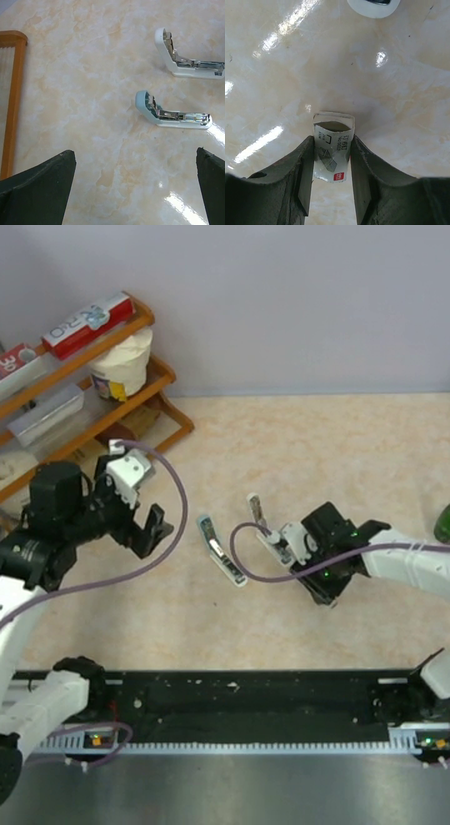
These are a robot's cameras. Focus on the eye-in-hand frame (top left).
Is the gripper going to be short of the pale-blue stapler near column 173, row 111 even after moving 30 centimeters in the direction it points? Write 1 for yes and 0 for no.
Answer: 0
how far left or right do the fingers have to go to be in line with the pale-blue stapler near column 173, row 111
Measure in centimeters.
Answer: right 6.8
